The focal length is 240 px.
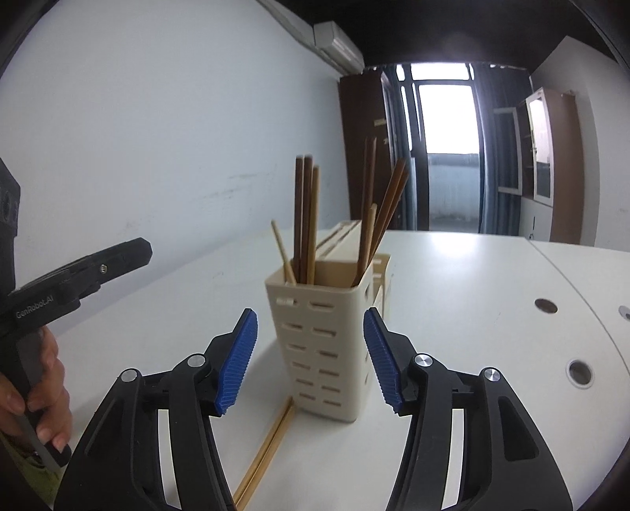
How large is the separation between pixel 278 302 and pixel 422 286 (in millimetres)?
355

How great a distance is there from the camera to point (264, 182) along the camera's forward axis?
1.124 metres

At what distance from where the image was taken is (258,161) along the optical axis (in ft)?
3.500

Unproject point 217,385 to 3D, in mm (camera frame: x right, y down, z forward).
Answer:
(-33, 43, 68)

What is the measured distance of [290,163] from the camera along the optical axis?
130.7 cm

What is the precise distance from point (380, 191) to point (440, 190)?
1201 mm

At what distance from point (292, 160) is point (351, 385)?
52.44 inches

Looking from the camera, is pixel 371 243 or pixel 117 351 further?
pixel 117 351

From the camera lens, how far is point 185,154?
0.719m

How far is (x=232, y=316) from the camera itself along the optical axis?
405mm

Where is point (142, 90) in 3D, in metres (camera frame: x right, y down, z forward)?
(-0.574, -0.553, 0.491)

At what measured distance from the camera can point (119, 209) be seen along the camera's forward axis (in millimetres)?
530

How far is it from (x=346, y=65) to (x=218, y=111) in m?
1.672

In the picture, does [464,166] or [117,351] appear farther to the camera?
[464,166]

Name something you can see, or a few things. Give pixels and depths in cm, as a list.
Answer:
- white tabletop (473,283): 40.4 cm
- cream slotted holder (327,346): 15.8 cm

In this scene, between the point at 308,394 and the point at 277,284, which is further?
the point at 308,394

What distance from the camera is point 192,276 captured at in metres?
0.599

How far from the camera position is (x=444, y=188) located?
2599 mm
